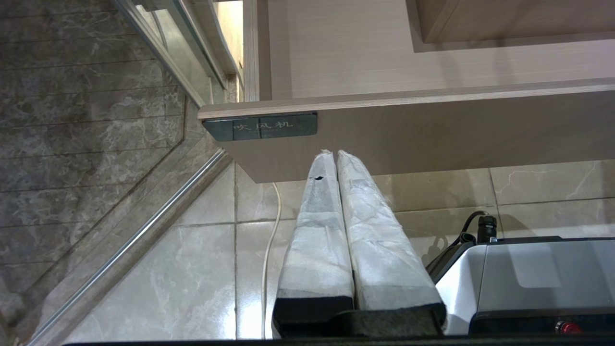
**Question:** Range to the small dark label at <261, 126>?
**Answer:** approx. 27.0 centimeters

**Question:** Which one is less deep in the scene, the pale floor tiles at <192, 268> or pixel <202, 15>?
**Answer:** pixel <202, 15>

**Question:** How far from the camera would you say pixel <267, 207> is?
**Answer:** approx. 67.7 centimeters

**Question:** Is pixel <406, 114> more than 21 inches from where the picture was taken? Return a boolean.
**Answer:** false

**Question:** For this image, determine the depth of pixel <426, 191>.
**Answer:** approx. 68.7 centimeters

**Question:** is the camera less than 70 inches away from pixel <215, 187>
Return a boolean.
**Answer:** true

